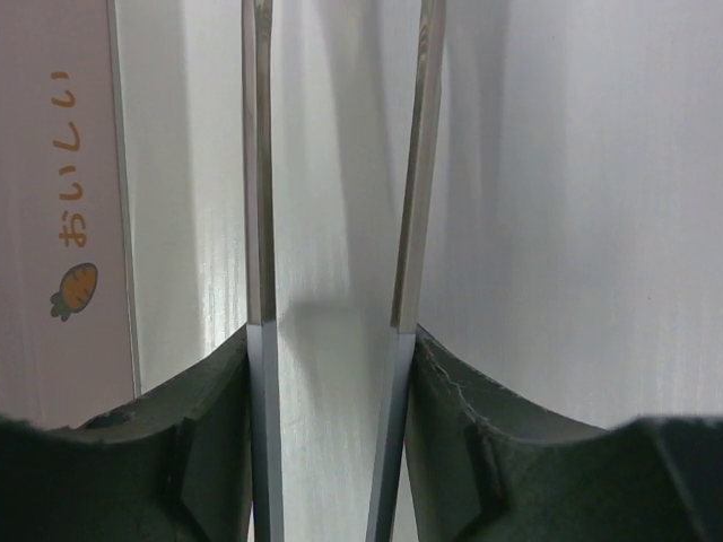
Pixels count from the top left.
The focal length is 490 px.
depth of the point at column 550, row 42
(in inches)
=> Roughly 5.6 in.
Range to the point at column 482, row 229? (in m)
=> Roughly 0.150 m.
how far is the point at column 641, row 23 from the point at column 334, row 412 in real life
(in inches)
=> Roughly 5.8 in.
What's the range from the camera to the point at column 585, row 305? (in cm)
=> Roughly 14.7 cm.
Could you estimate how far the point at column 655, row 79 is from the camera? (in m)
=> Roughly 0.140 m.
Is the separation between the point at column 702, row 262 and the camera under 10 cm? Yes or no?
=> No.
